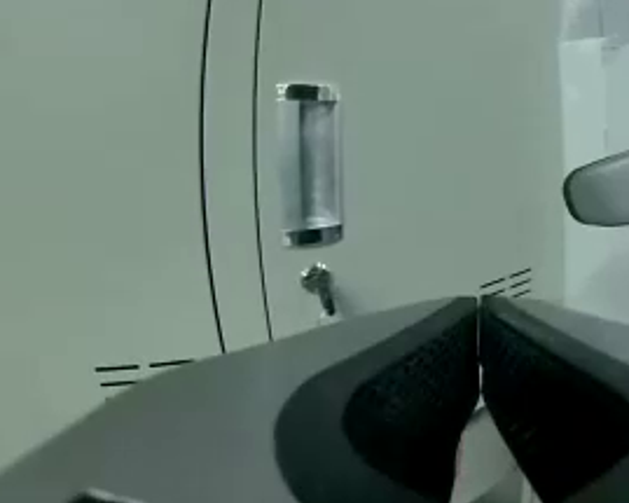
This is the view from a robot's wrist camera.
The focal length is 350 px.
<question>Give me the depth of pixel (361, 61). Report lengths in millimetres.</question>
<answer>Somewhere near 232 mm.</answer>
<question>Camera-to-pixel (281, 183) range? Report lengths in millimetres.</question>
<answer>I'd say 246 mm.</answer>
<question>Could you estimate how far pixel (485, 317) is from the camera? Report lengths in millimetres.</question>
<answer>About 103 mm from the camera.</answer>
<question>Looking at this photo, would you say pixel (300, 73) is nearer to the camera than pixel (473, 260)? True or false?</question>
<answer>true</answer>
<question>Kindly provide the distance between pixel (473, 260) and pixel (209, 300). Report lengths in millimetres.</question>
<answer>Somewhere around 208 mm.</answer>
